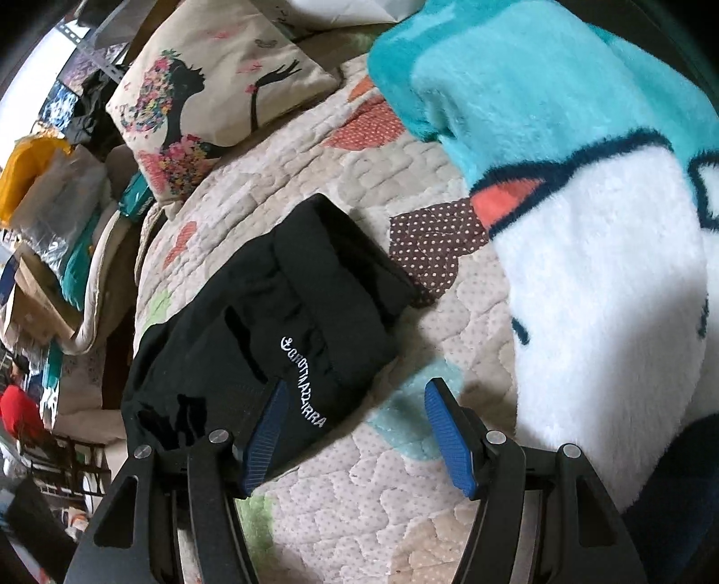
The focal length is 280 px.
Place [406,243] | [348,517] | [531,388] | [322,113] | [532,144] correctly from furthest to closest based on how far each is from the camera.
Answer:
[322,113]
[406,243]
[348,517]
[531,388]
[532,144]

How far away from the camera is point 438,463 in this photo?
12.5 centimetres

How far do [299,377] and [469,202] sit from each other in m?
0.157

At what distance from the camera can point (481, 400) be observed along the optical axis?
127 mm

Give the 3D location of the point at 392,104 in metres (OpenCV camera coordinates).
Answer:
(0.032, -0.177, 0.189)

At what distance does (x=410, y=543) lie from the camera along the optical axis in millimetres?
110

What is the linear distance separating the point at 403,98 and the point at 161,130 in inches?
14.99

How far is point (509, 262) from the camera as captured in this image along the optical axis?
4.81 inches

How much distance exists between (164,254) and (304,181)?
29.5 cm

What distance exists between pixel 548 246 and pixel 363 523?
17.2 centimetres

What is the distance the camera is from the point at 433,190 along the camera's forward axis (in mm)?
179

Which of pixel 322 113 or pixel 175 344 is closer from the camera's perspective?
pixel 175 344

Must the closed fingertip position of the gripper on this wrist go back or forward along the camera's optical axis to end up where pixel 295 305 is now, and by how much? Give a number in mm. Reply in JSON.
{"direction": "forward", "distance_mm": 40}

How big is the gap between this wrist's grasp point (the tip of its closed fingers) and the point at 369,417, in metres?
0.036

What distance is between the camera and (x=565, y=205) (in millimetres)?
76

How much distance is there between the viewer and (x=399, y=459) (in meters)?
0.135

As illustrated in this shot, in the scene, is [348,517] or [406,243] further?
[406,243]

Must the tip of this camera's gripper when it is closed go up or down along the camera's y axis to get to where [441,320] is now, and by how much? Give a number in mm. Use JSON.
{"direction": "up", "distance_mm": 30}

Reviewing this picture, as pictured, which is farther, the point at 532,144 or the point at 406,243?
the point at 406,243

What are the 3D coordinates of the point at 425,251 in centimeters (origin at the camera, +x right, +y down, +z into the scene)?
(4.4, -3.7, 17.0)

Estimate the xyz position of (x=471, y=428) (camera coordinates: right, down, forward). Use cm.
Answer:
(3.7, 3.8, 7.8)

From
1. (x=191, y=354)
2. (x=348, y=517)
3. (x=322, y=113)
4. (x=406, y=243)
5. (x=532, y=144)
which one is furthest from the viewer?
(x=322, y=113)

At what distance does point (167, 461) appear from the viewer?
6.1cm

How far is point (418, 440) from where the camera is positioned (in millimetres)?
135

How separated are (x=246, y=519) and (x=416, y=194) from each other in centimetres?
28.1

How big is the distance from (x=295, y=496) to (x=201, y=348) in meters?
0.140

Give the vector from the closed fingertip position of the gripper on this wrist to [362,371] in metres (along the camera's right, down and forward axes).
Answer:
(0.002, -0.004, 0.014)
